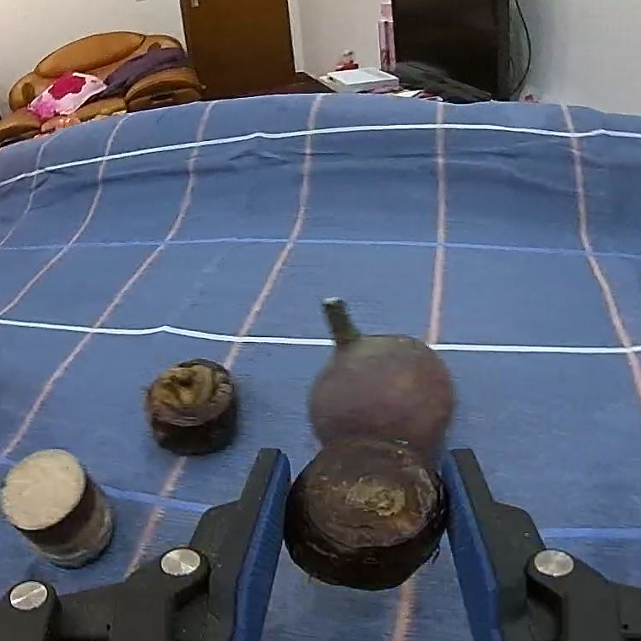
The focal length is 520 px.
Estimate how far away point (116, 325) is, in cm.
25.6
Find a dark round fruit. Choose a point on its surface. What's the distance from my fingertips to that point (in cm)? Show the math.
Where the fingertips would meet: pixel (365, 471), depth ~ 12.9 cm
Dark round fruit: pixel (193, 397), depth ~ 18.5 cm
Ahead = object depth - fingertip depth = 18.5 - 12.9 = 5.6 cm
Right of the fingertips ~ -6.3 cm
Down from the fingertips ~ -1.1 cm
Straight-line distance = sqrt(ahead**2 + right**2 + down**2) = sqrt(5.6**2 + (-6.3)**2 + (-1.1)**2) = 8.5 cm
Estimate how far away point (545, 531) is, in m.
0.149
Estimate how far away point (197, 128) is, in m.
0.363
